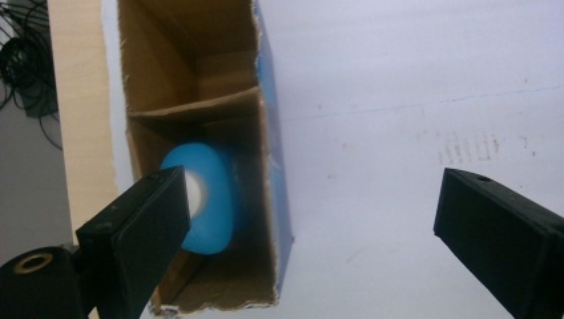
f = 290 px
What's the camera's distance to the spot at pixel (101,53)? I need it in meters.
About 0.408 meters from the camera.

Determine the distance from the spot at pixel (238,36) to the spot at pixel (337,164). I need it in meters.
I get 0.195 meters.

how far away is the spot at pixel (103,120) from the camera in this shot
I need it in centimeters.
It's about 40.5 centimeters away.

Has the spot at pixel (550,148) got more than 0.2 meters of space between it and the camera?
Yes.

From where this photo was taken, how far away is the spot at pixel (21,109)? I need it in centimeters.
Depth: 116.6 centimeters.

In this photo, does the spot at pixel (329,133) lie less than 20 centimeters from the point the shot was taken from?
No.

